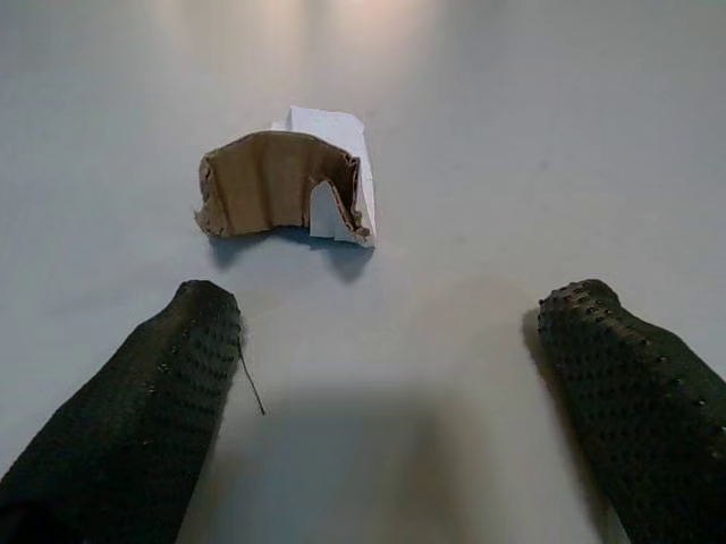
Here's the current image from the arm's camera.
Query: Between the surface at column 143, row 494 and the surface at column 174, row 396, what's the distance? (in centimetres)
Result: 1.3 cm
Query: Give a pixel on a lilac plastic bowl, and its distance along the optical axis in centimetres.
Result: This photo doesn't show any lilac plastic bowl.
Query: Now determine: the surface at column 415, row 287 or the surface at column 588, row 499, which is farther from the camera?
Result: the surface at column 415, row 287
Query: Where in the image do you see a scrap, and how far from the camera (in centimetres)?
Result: column 286, row 188, 10.7 cm
